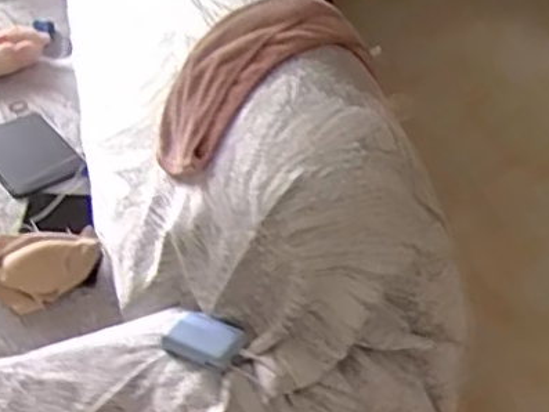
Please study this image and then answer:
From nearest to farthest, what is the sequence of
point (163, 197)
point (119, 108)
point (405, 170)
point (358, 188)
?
point (358, 188), point (405, 170), point (163, 197), point (119, 108)

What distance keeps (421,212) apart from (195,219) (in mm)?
352

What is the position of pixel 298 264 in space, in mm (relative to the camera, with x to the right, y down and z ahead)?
(32, 79, 1106)

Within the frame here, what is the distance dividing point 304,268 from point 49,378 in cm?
39.6

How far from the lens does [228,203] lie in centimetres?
119.8

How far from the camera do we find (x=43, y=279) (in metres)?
1.453

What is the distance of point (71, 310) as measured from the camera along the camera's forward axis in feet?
4.846

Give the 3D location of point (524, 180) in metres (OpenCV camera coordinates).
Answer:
(0.732, -0.075, 2.375)

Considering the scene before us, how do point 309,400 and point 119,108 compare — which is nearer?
point 309,400

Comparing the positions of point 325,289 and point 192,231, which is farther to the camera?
point 192,231

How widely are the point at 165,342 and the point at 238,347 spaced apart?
0.113 metres

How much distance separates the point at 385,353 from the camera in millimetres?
1189

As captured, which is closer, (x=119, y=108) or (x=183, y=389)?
(x=183, y=389)

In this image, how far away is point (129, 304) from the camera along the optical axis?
52.73 inches

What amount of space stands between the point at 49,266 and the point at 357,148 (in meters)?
0.636

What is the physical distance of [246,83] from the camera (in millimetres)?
1282

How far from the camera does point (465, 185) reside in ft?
7.565

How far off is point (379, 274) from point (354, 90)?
0.973 feet

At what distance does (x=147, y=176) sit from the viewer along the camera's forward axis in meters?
1.430

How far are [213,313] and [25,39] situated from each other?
3.289 ft

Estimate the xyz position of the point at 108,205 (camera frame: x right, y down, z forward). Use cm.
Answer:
(-30.3, -0.1, 151.0)

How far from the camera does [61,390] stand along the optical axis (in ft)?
3.755

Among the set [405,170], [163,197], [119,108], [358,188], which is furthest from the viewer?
[119,108]
